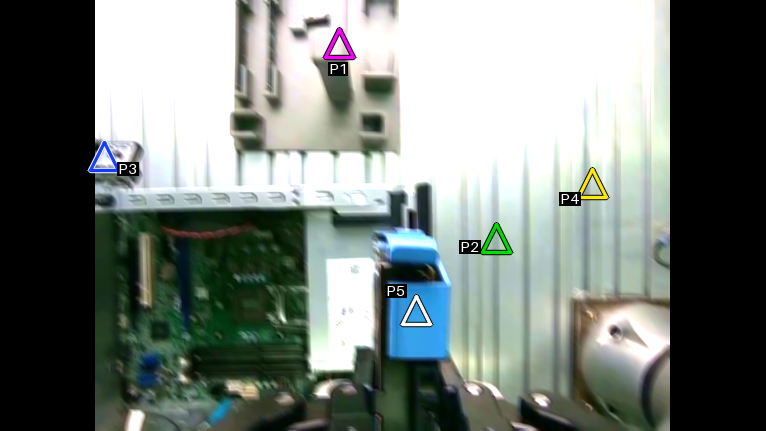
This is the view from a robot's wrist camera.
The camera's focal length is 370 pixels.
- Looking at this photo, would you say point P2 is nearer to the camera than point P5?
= No
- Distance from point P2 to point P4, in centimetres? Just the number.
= 14.2
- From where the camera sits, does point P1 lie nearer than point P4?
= Yes
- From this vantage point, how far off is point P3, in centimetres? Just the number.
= 32.8
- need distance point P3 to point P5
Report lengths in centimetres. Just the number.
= 34.2
